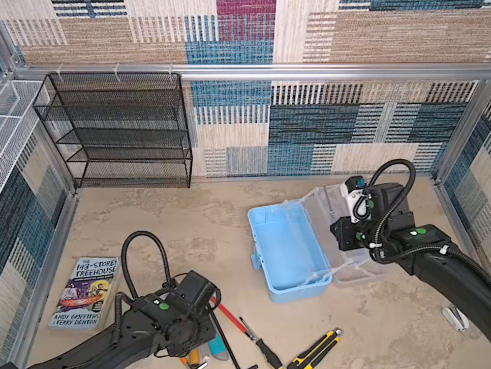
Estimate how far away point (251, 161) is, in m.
1.23
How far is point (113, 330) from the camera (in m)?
0.54
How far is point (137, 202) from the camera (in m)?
1.18
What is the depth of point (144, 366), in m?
0.87
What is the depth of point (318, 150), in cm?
120.2
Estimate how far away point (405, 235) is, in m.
0.62
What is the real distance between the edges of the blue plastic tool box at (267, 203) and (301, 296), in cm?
28.2
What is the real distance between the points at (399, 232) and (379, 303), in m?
0.39
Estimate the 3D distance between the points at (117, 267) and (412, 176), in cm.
72.5
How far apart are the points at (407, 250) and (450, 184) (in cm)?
75.0
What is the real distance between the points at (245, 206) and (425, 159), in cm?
60.0
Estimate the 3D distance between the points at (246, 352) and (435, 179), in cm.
84.4
